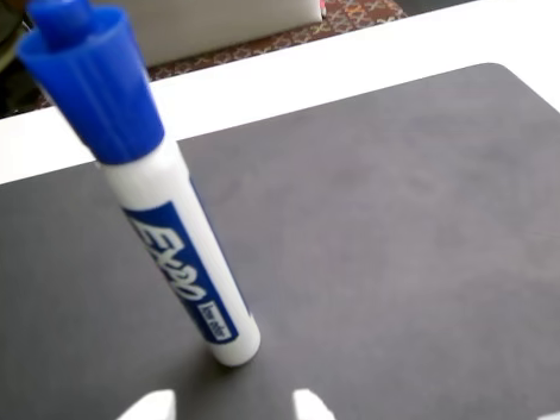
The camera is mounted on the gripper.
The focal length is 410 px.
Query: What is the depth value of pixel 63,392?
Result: Its depth is about 14.9cm.
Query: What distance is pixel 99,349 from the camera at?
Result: I'd say 15.8cm.
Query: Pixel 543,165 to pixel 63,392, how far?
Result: About 21.5cm.
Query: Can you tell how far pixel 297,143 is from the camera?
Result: Approximately 22.2cm.
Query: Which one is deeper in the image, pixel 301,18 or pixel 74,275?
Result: It would be pixel 301,18.
